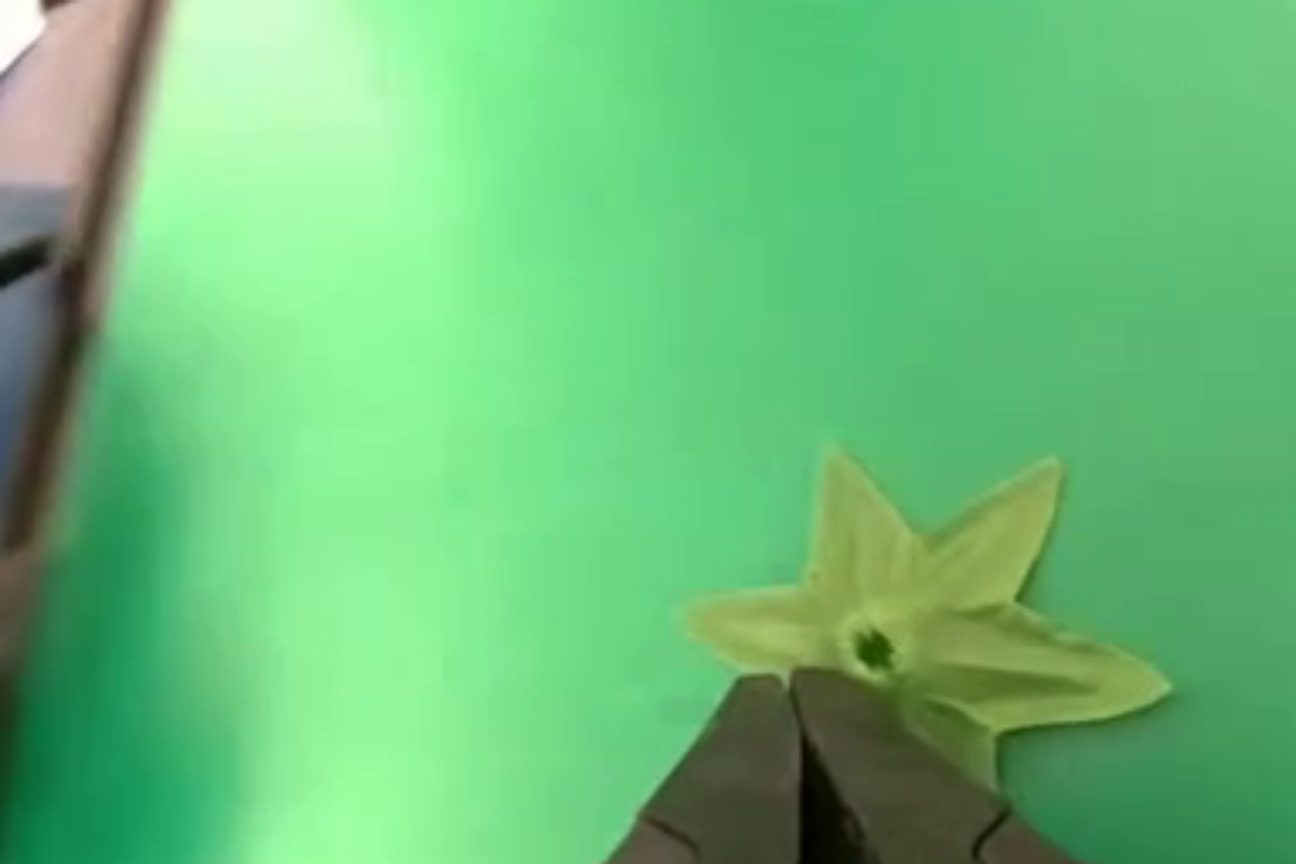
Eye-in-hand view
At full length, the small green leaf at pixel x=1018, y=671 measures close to 20mm.
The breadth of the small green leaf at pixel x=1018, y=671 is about 10mm.
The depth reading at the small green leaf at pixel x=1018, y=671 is 106mm.
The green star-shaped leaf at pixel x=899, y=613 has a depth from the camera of 112mm.
